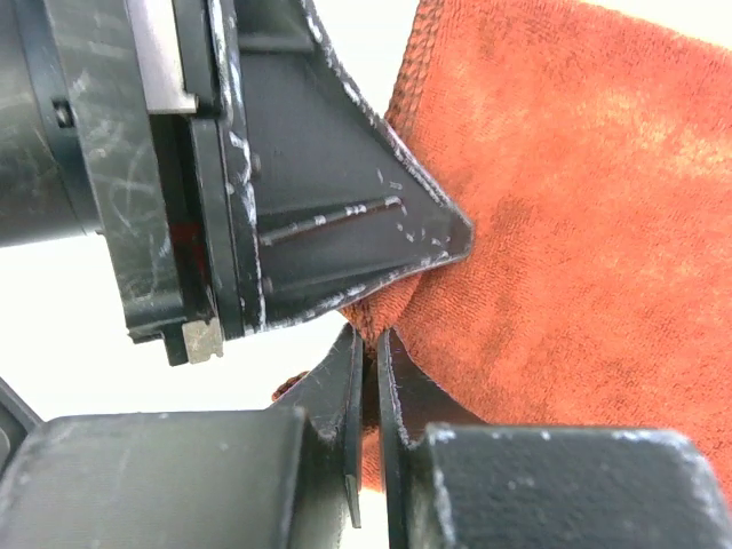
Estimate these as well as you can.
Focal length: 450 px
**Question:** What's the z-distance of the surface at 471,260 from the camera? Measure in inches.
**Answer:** About 6.3 inches.

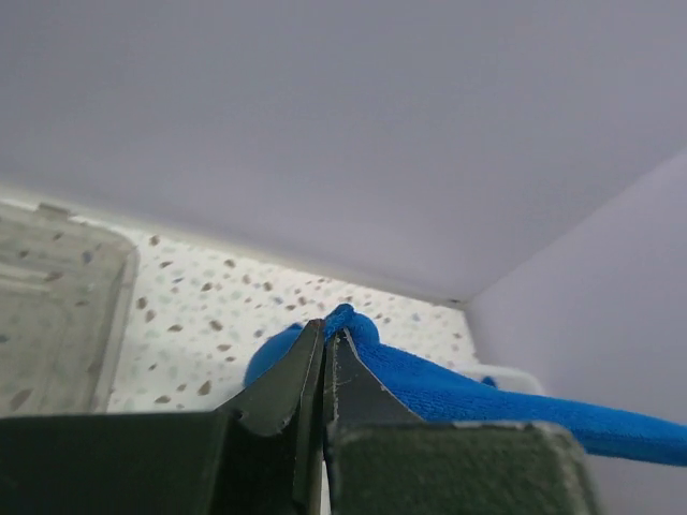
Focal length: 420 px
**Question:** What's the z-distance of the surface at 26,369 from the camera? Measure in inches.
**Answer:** About 19.3 inches.

